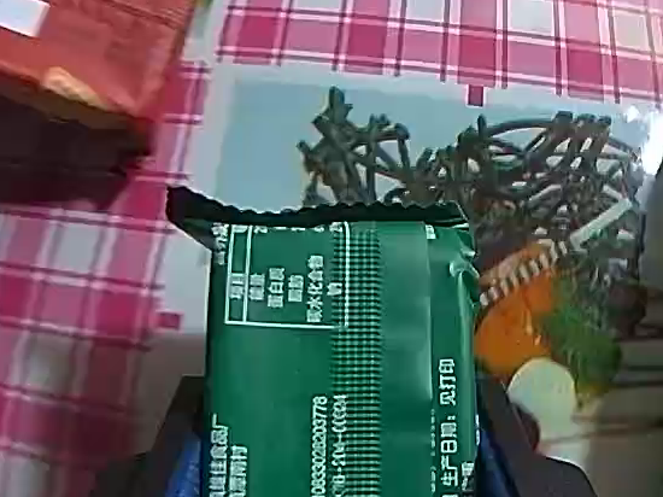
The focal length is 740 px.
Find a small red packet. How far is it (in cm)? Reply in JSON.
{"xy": [54, 12], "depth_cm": 14.2}
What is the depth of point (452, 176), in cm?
16.0
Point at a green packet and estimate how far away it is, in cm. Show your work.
Position in the image: (342, 432)
Edges: (206, 431), (476, 427)
Apparent size = sqrt((476 - 206)^2 + (431 - 427)^2) = 270 px
Real size ≈ 3.8 cm
Distance from the camera = focal length * real size / apparent size = 740 * 3.8 / 270 = 10.4 cm
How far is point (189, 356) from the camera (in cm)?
14.6
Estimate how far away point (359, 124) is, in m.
0.17
